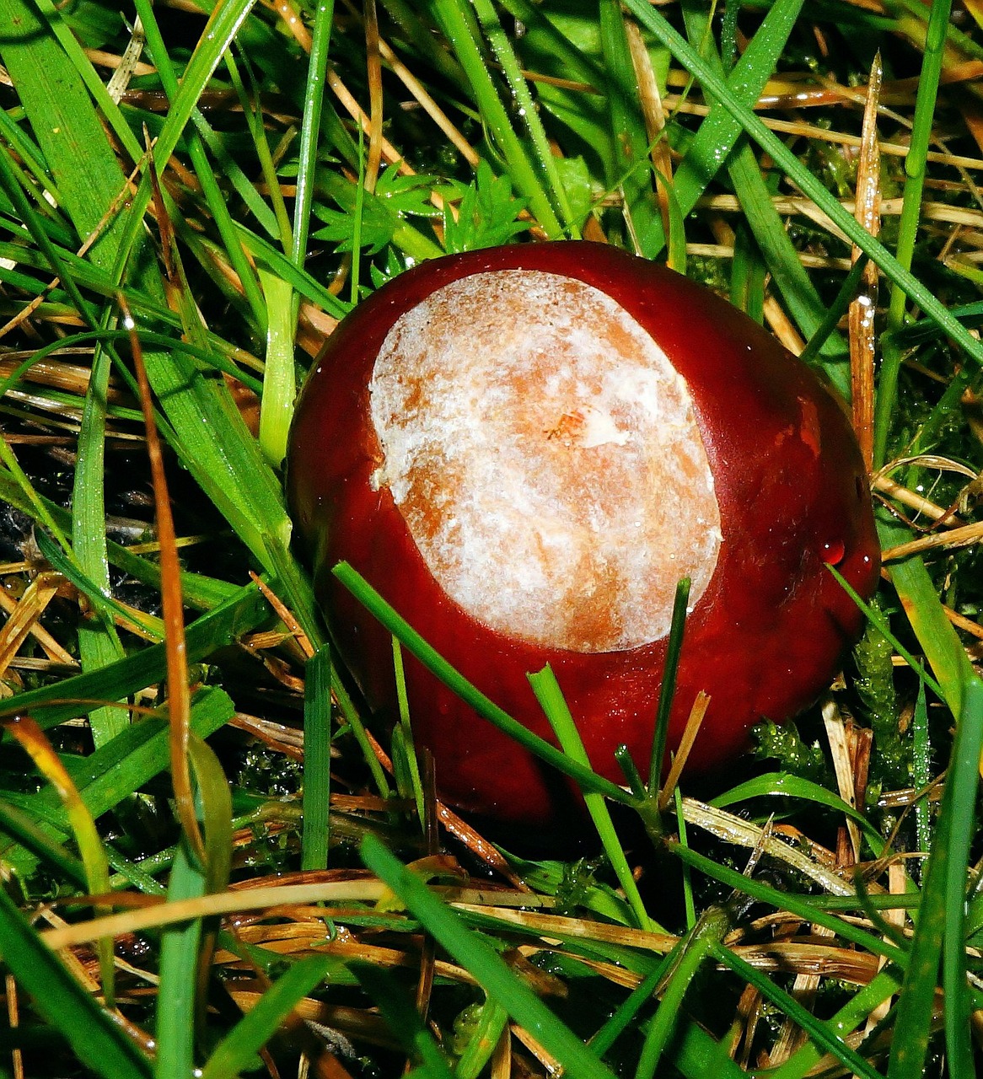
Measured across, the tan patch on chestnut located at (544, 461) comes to 17 millimeters.
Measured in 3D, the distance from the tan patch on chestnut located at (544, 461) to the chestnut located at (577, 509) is 3 millimeters.
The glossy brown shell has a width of 33 millimeters.
